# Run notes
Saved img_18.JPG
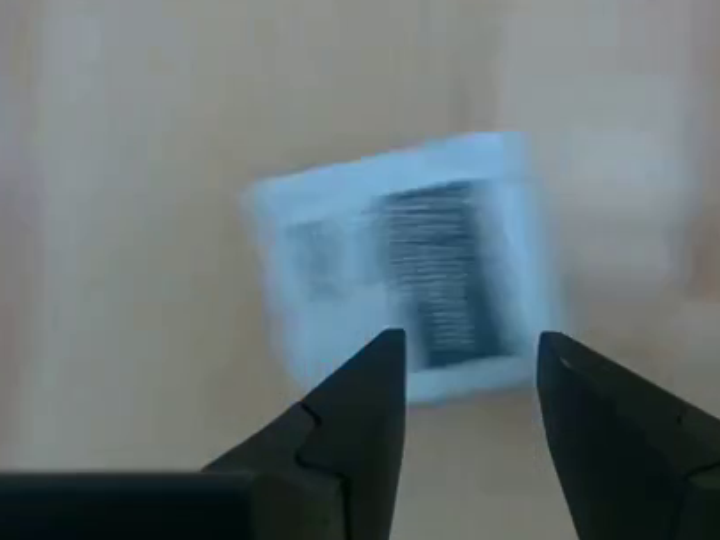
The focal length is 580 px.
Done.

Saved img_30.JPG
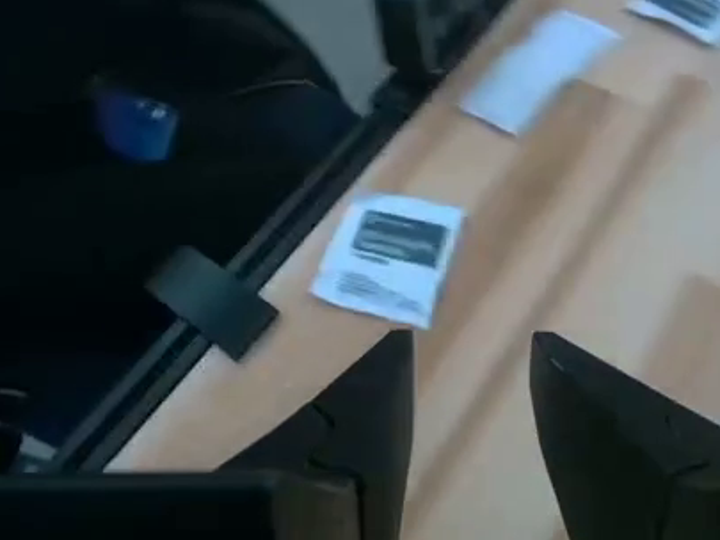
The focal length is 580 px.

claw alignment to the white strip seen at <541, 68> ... Right 5 centimetres / up 4 centimetres
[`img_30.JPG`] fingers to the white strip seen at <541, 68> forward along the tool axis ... 21 centimetres
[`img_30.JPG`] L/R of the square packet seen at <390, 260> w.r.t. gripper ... Left
